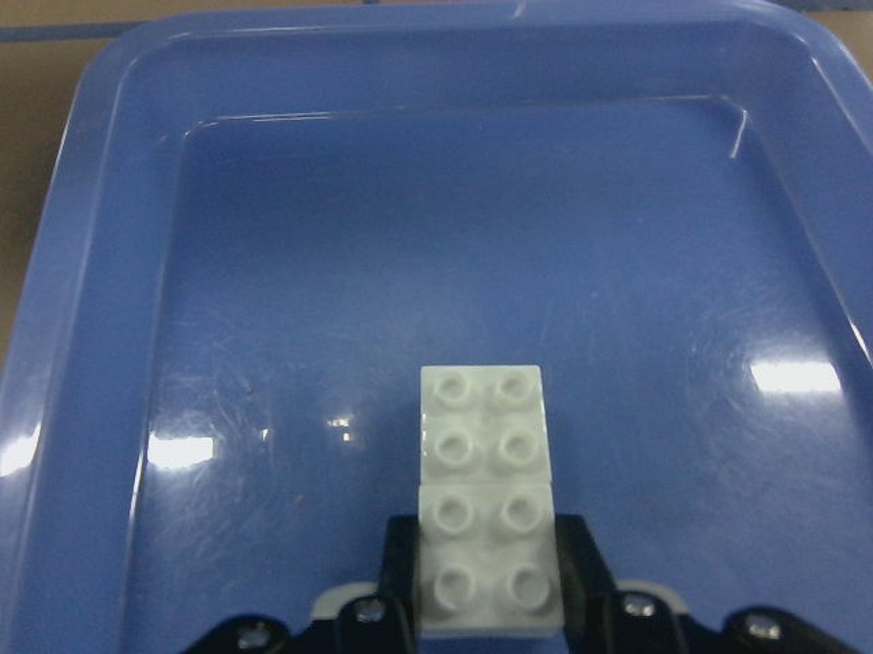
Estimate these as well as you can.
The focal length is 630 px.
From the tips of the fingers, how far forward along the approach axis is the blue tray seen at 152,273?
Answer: Close to 2.0 inches.
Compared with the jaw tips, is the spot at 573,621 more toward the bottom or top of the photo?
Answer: The spot at 573,621 is closer to the bottom edge than the jaw tips.
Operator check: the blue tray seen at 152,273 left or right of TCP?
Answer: Left.
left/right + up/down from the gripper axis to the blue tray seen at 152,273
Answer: Shift 4.1 inches left and 2.7 inches up.
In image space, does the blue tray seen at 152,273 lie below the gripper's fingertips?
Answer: No.
